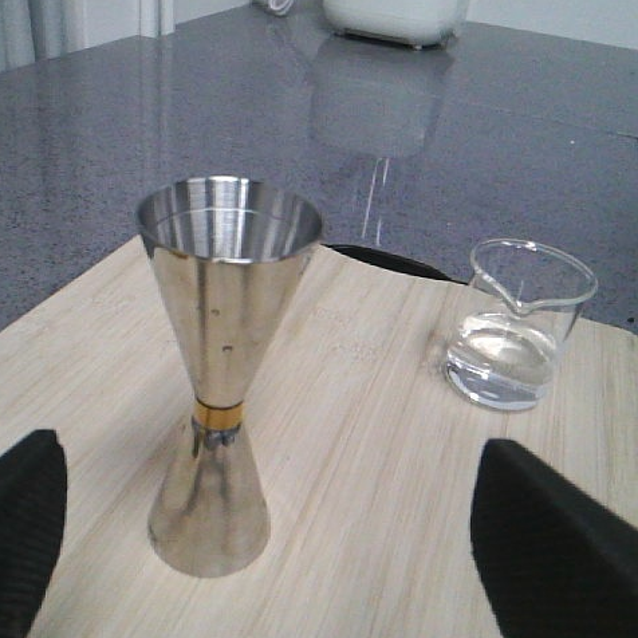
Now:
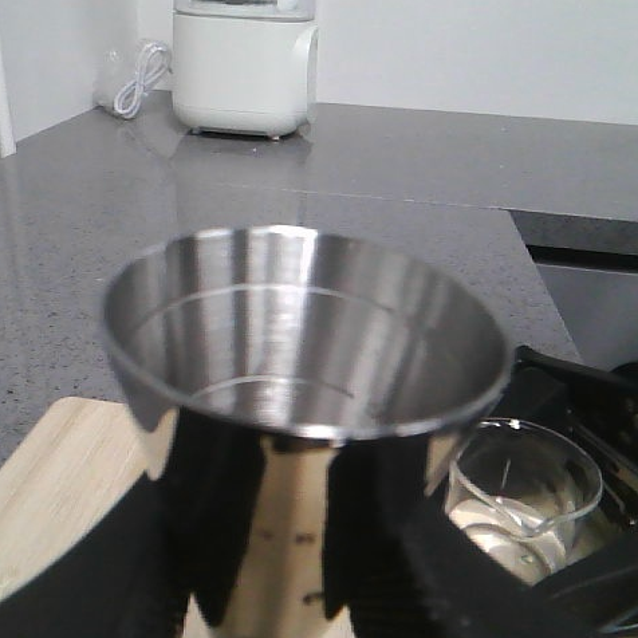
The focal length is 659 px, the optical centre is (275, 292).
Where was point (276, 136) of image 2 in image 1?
[418, 45]
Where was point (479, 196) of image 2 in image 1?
[612, 123]
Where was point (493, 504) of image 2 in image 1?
[500, 301]
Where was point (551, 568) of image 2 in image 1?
[536, 355]
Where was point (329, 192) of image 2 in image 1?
[456, 100]
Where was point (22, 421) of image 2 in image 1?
hidden
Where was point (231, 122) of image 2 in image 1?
[375, 26]
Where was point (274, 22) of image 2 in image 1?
out of view
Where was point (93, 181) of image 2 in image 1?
[236, 63]
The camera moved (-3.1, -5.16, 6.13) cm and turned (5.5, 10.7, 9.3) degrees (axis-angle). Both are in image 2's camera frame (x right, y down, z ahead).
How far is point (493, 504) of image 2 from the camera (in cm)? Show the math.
Match in image 1: (500, 301)
Lens distortion: small
Without the rotation = (500, 301) rotated by (-5.5, -10.7, -9.3) degrees = (374, 337)
Parallax in y = 337 - 504 = -167 px
Pixels from centre = 337 - 292 = 45 px
Depth = (focal length · move down - pixels from centre · move ahead) / parallax = (659 · (-5.16) - 45 · 6.13) / (-167) = (-3400.44 - 275.85) / (-167) = -3676.29 / (-167) = 22.0 cm
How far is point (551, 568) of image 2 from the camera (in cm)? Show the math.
Match in image 1: (536, 355)
Lens distortion: small
Without the rotation = (536, 355) rotated by (-5.5, -10.7, -9.3) degrees = (416, 383)
Parallax in y = 383 - 568 = -185 px
Pixels from centre = 383 - 292 = 91 px
Depth = (focal length · move down - pixels from centre · move ahead) / parallax = (659 · (-5.16) - 91 · 6.13) / (-185) = (-3400.44 - 557.83) / (-185) = -3958.27 / (-185) = 21.4 cm
